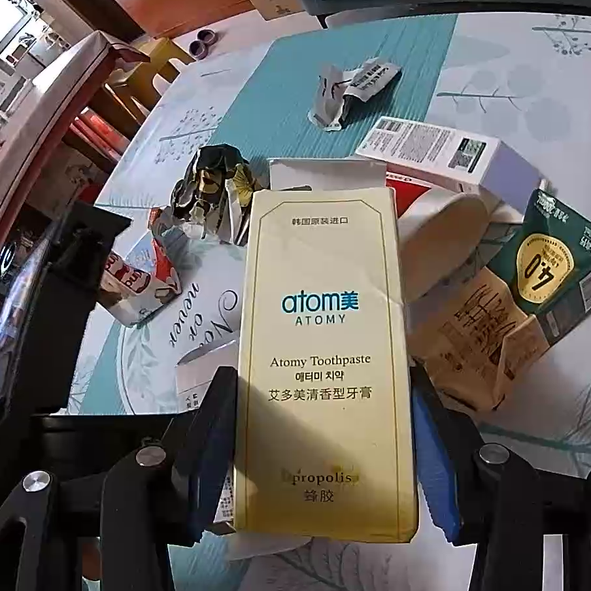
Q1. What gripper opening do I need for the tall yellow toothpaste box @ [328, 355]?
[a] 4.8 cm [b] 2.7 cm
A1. a

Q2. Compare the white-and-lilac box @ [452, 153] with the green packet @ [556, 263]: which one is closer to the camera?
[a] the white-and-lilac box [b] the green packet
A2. b

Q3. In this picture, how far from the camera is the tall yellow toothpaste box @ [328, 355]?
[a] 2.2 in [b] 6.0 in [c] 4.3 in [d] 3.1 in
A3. c

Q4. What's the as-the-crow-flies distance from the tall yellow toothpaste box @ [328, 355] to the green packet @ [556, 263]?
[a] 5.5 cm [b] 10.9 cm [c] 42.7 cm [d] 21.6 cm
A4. b

